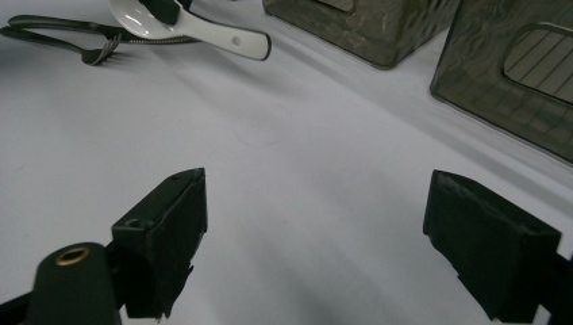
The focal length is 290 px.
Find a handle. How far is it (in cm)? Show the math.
Position in the image: (245, 42)
Opposite edges: (220, 46), (226, 26)
Apparent span = sqrt((226 - 220)^2 + (46 - 26)^2) = 21 px
Physical span ≈ 1.4 cm
Distance from the camera = focal length * physical span / apparent span = 290 * 1.4 / 21 = 19.3 cm
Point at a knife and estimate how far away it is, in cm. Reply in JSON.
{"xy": [30, 22], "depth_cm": 31.0}
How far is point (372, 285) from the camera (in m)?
0.128
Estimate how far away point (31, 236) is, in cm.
16.3
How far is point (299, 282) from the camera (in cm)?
13.2
